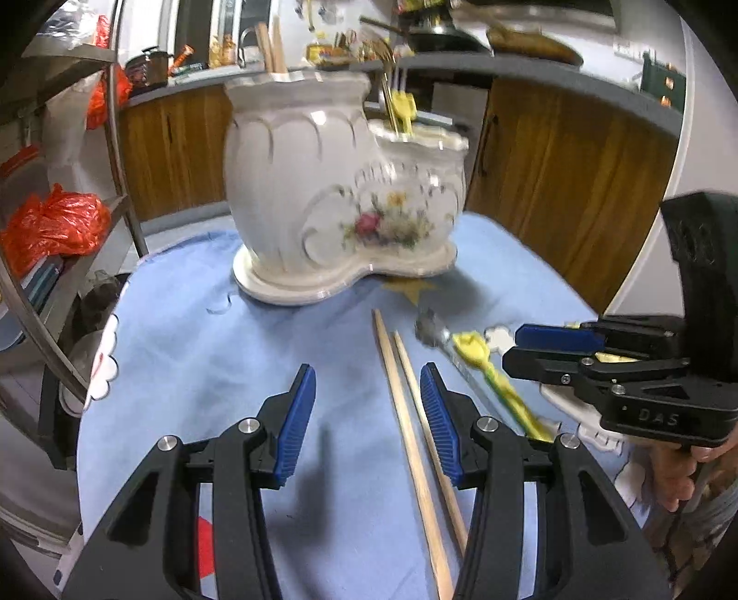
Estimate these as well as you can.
Q1. Camera distance of the point at (469, 257)?
Options: 157 mm | 274 mm
A1. 274 mm

Q2. Range to the point at (177, 422)?
Options: 117 mm | 851 mm | 439 mm | 226 mm
A2. 117 mm

Q3. How far off is the chopsticks at (405, 417) from whoever took this picture?
Options: 67 mm | 299 mm | 141 mm | 31 mm
A3. 141 mm

Q4. Which has more distance from the camera: the point at (580, 397) or the point at (408, 399)?
Options: the point at (580, 397) | the point at (408, 399)
A4. the point at (408, 399)

Q5. Depth of the point at (545, 327) from the viewer?
Options: 152 mm | 78 mm
A5. 152 mm

